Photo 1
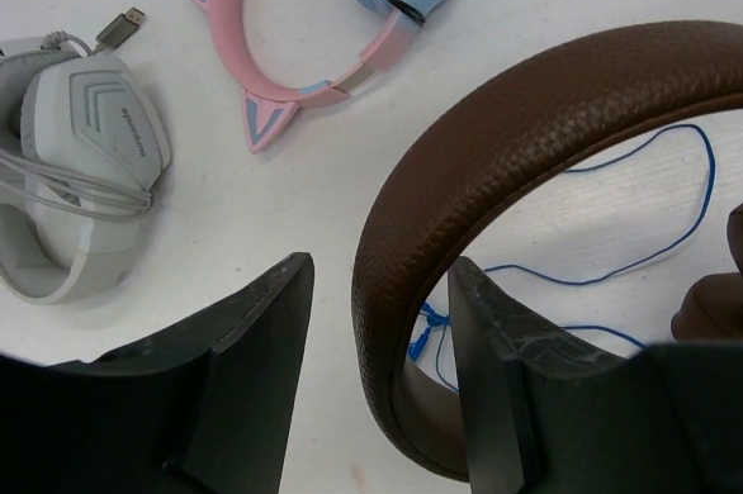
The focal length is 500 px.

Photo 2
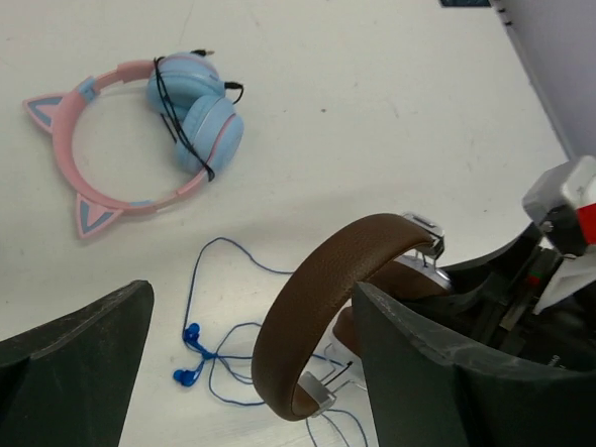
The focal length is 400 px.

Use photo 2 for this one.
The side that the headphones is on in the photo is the left.
